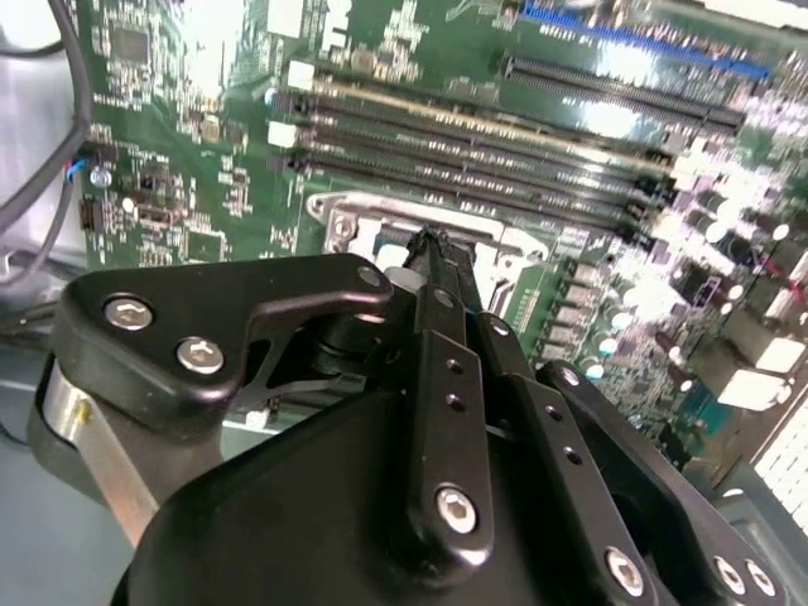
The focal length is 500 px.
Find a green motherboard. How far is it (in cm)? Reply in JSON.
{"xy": [607, 148], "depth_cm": 19.3}
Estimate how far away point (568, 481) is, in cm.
7.8
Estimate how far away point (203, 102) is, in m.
0.19
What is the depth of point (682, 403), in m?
0.25
